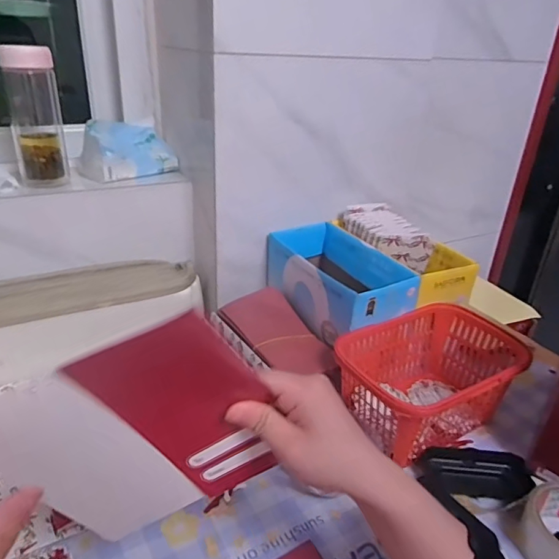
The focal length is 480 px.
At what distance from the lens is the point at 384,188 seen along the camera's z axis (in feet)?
2.782

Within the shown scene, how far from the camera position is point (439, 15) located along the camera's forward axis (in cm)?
75.0

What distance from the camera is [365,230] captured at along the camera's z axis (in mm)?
734

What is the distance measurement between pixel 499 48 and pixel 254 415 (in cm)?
97.8

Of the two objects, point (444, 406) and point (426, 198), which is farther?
point (426, 198)

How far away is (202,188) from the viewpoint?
71.7cm

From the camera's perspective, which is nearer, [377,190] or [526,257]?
[377,190]

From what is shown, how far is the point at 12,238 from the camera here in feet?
2.165

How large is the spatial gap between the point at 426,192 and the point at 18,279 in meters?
0.804

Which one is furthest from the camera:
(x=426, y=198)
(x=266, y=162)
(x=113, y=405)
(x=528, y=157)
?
(x=528, y=157)

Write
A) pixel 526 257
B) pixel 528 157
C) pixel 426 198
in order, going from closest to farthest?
1. pixel 426 198
2. pixel 528 157
3. pixel 526 257

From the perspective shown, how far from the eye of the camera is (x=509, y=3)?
921mm

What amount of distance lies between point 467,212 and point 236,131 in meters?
0.726

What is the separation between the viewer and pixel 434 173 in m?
0.996

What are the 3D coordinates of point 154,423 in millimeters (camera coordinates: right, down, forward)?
(-81, 93, 307)

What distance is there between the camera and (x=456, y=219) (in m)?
1.152

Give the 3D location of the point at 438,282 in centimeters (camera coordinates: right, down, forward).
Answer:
(21.8, 0.4, 65.1)

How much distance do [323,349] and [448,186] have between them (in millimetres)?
660

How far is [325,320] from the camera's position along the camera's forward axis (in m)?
0.645

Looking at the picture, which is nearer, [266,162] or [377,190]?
[266,162]

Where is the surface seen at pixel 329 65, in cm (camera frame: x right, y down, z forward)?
(7.2, -30.7, 68.1)

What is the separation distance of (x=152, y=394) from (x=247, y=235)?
45.3 cm

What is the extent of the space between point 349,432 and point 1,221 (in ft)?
1.859
